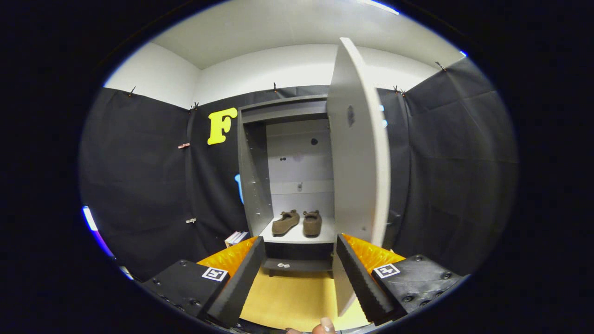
- What's the 3D distance point (197, 225) to point (303, 144) in inches?
- 43.4 inches
- Point (264, 68) is how far from the camera in inches?
- 40.0 inches
- Find the distance between point (183, 179) and point (399, 228). Give it in inches.
- 69.7 inches
- Depth to point (183, 179), please. Give it in inches.
- 36.9 inches
- Depth to point (399, 228), please. Give it in inches.
- 37.5 inches
- How do point (256, 169) and point (303, 144) compare, which is closer to the camera?
- Point (256, 169)
- How far away does point (197, 225) sit from the point where this was shot in inches?
- 38.3 inches
